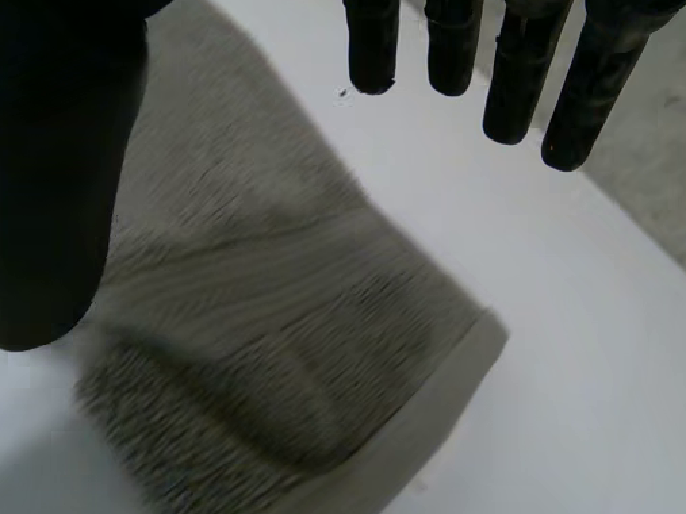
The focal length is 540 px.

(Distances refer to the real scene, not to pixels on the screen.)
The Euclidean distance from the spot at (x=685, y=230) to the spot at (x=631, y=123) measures 13 cm.
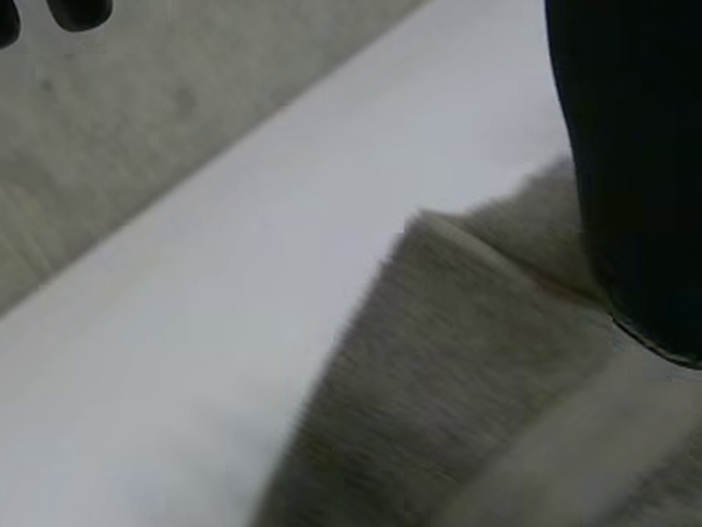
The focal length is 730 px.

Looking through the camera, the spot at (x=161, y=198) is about 74 cm away.
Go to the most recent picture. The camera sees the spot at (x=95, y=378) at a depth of 47 cm.
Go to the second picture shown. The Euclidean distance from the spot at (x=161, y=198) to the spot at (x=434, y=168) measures 32 cm.
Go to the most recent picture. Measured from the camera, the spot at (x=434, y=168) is 54 cm away.
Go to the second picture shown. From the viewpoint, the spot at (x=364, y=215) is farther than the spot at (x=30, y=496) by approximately 12 cm.
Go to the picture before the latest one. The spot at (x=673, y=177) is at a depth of 55 cm.
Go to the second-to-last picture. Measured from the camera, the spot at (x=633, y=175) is 57 cm away.
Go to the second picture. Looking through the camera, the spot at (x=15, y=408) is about 49 cm away.
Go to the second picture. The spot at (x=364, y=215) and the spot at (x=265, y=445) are 21 cm apart.
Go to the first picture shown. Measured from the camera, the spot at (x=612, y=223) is 55 cm away.
